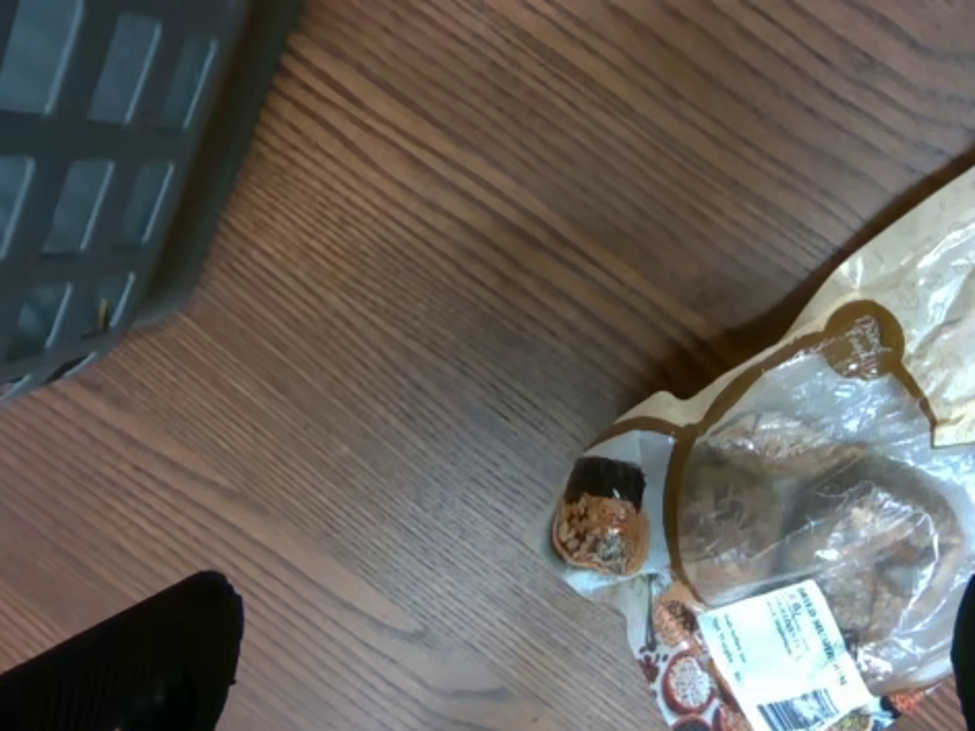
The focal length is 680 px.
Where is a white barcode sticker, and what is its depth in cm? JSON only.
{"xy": [783, 661], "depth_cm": 20.9}
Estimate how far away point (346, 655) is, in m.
0.278
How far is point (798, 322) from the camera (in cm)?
20.4
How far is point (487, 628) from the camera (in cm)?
26.1
